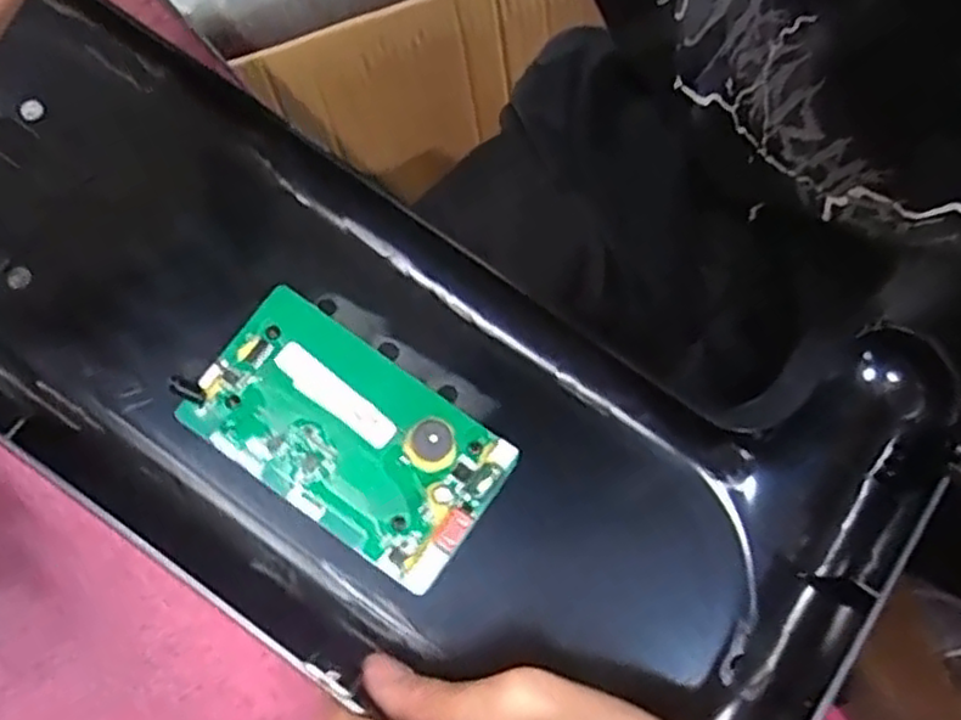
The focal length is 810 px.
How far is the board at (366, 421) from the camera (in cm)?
28.5
